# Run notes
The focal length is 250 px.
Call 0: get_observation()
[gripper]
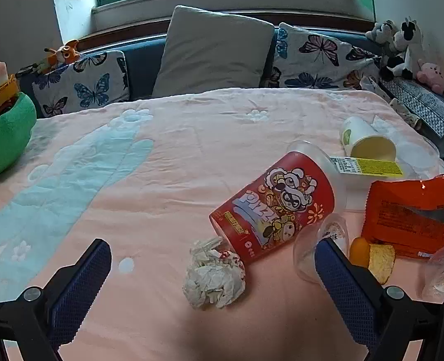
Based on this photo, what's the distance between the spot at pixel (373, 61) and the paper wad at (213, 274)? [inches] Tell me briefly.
Roughly 54.0 inches in a straight line.
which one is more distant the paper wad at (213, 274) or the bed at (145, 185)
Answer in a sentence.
My answer is the bed.
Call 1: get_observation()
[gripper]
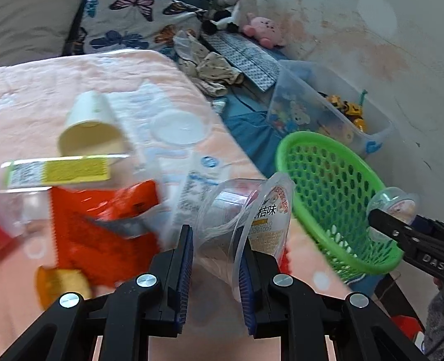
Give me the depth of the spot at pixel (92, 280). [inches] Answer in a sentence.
It's roughly 6.9 inches from the lens.
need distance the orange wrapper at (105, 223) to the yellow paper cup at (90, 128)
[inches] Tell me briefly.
About 4.5 inches apart.
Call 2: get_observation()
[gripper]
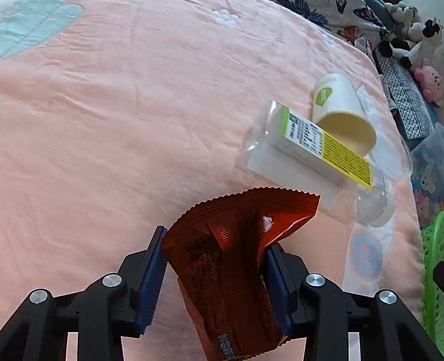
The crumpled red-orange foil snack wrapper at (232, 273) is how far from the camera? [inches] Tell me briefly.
About 4.3 inches from the camera.
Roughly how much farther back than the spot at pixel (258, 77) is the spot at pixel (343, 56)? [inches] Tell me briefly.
Close to 4.7 inches.
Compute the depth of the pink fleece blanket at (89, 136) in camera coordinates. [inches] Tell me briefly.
Estimated at 7.0 inches.
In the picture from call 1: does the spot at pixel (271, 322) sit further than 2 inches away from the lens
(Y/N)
Y.
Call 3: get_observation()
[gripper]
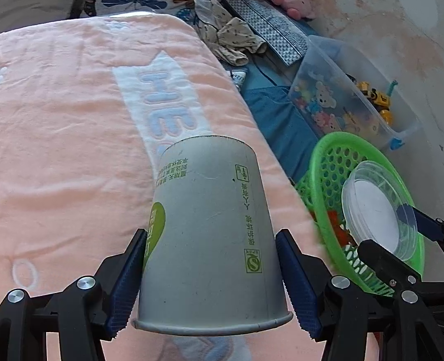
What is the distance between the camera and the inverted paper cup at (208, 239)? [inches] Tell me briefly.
Around 3.6 inches.
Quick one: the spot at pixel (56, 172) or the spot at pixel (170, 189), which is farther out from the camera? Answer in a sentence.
The spot at pixel (56, 172) is the farther one.
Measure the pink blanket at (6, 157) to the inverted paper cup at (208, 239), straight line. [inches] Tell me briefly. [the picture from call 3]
Roughly 9.1 inches in a straight line.
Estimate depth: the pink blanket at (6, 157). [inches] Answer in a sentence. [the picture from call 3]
The camera is 7.2 inches from the pink blanket at (6, 157).
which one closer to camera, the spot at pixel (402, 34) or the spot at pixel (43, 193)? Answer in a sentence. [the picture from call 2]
The spot at pixel (43, 193) is in front.
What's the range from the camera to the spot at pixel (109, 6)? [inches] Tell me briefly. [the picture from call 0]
56.8 inches, roughly.
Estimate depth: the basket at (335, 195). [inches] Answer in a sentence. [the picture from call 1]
Its depth is about 19.2 inches.
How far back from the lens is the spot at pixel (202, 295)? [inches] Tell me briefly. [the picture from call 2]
4.4 inches or so.
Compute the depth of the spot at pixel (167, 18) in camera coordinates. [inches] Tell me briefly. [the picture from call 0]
About 54.2 inches from the camera.
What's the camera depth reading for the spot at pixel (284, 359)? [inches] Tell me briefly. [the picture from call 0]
Roughly 6.3 inches.
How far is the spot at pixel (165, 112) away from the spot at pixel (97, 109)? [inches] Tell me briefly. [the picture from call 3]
About 3.1 inches apart.
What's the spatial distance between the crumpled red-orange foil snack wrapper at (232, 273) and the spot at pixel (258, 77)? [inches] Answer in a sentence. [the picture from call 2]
That's roughly 8.9 inches.
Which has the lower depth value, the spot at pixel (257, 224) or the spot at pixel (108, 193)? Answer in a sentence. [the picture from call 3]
Pretty sure it's the spot at pixel (257, 224).
